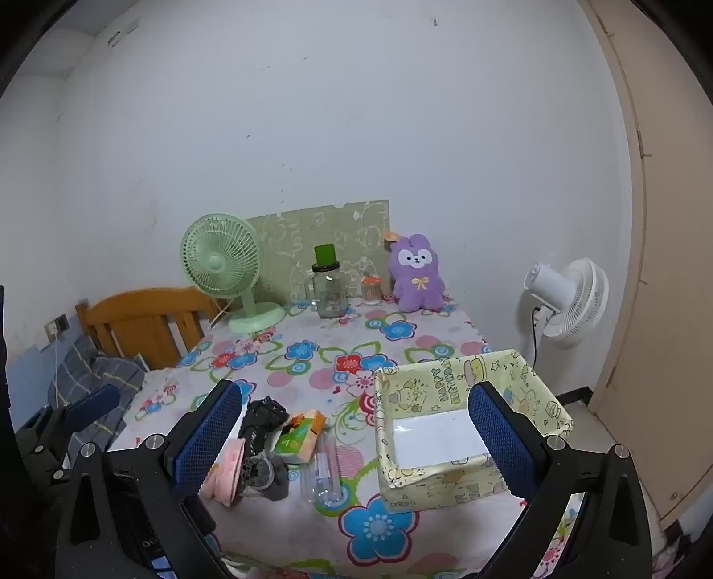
Question: On the screen, to get to the purple plush, which vertical direction does the yellow cartoon box at pixel (434, 459) need to take?
Answer: Up.

Question: I'm curious, is the purple plush narrower than 30 centimetres?
Answer: Yes.

Question: For the yellow cartoon box at pixel (434, 459), the stationary target, which direction must the white fan be moved horizontally in the image?
Answer: Left.

